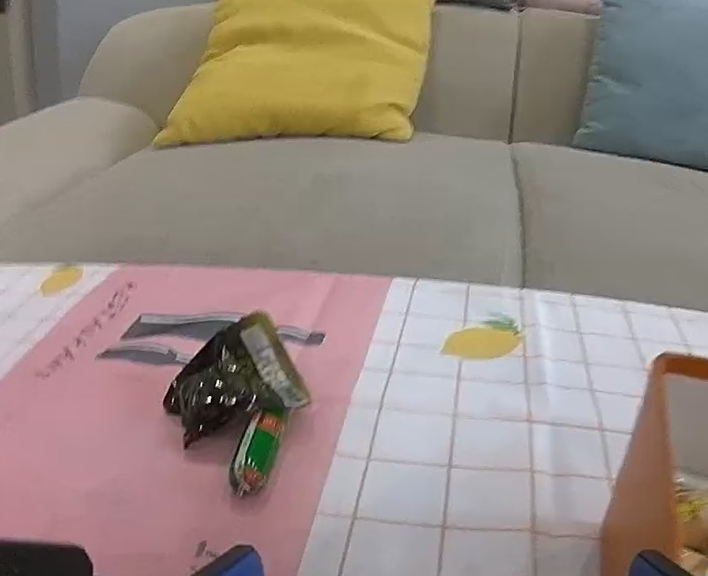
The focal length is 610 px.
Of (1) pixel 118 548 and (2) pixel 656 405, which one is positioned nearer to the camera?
(2) pixel 656 405

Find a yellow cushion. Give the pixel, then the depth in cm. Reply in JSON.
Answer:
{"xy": [297, 63], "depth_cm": 106.0}

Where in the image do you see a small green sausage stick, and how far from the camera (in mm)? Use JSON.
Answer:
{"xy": [258, 450], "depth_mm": 349}

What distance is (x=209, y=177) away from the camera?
2.842 ft

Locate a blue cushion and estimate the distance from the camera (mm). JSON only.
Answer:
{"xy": [700, 84], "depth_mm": 979}

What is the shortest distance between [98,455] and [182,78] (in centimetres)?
110.8

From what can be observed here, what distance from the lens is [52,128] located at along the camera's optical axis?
109.6cm

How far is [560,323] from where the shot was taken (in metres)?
0.518

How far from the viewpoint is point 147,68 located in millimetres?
1316

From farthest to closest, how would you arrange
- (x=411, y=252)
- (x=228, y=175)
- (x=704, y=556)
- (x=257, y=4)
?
1. (x=257, y=4)
2. (x=228, y=175)
3. (x=411, y=252)
4. (x=704, y=556)

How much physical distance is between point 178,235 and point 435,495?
1.599 feet

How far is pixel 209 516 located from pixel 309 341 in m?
0.191

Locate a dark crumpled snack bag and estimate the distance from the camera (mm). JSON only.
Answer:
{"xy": [227, 379], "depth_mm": 391}

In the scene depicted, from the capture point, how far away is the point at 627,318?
0.526 meters

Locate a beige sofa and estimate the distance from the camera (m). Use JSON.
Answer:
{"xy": [499, 204], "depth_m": 0.797}

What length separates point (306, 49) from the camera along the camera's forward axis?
3.547 ft

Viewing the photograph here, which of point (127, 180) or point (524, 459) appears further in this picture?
point (127, 180)

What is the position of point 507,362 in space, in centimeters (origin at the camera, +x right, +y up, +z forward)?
(11.6, -5.5, 46.2)

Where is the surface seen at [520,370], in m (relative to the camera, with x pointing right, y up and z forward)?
(0.123, -0.060, 0.451)

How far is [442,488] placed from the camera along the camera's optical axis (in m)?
0.341

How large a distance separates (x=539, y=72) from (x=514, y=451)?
998 mm

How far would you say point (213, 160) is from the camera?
923 millimetres

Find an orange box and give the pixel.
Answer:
(631,513)
